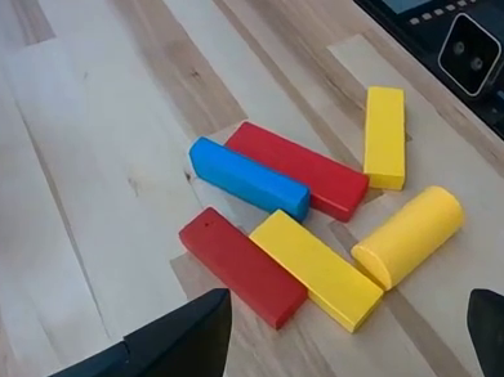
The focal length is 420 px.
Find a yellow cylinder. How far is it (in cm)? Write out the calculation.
Location: (420, 227)
Edge pixels: (366, 273), (453, 197)
Apparent size = √((453 − 366)² + (273 − 197)²) = 116 px
Actual size ≈ 6.4 cm
Depth = focal length × actual size / apparent size = 420 × 6.4 / 116 = 23.2 cm
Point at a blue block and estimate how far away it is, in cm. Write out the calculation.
Location: (237, 174)
Edge pixels: (189, 151), (308, 209)
Apparent size = √((308 − 189)² + (209 − 151)²) = 132 px
Actual size ≈ 7.9 cm
Depth = focal length × actual size / apparent size = 420 × 7.9 / 132 = 25.1 cm
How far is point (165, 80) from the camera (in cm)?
30.3
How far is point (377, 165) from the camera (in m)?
0.255
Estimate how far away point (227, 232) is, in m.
0.229
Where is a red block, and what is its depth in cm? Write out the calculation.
Location: (334, 182)
Edge pixels: (230, 137), (359, 201)
Apparent size = √((359 − 230)² + (201 − 137)²) = 144 px
Actual size ≈ 9.1 cm
Depth = focal length × actual size / apparent size = 420 × 9.1 / 144 = 26.5 cm
